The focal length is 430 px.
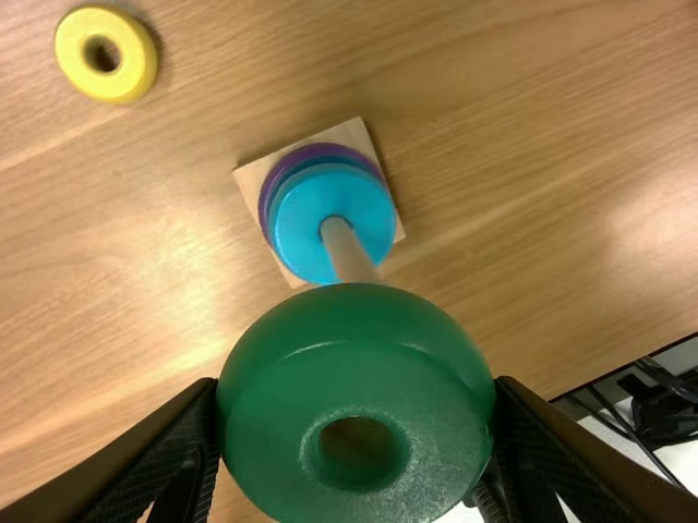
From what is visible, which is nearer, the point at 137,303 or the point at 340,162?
the point at 340,162

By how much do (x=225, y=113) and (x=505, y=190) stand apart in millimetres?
196

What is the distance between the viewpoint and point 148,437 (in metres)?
0.065

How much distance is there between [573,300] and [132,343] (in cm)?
33.6

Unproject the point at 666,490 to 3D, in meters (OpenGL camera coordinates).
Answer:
(0.040, -0.029, -0.053)

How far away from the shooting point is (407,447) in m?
0.081

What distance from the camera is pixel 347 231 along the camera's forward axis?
0.643 ft

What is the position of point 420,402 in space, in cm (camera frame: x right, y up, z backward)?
(1.2, -2.6, -7.7)

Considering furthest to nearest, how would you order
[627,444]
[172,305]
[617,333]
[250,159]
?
[627,444] > [617,333] > [172,305] > [250,159]

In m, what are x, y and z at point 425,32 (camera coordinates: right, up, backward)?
(0.045, 0.140, -0.260)

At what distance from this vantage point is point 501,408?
0.074 meters

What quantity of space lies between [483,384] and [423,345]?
0.017 m

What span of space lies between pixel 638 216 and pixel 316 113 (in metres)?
0.259

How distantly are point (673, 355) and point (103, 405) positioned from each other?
49.3 cm

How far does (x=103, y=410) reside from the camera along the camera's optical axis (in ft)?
1.008

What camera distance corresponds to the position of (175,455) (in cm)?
6.1

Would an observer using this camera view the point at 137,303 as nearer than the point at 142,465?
No

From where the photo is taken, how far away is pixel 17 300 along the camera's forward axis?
0.893ft

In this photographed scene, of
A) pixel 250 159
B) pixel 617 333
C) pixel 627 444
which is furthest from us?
pixel 627 444

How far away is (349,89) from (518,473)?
0.798 ft

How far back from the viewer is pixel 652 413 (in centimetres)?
38.7

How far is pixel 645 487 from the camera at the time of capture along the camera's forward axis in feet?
0.177

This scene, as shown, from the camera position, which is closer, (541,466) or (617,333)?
(541,466)
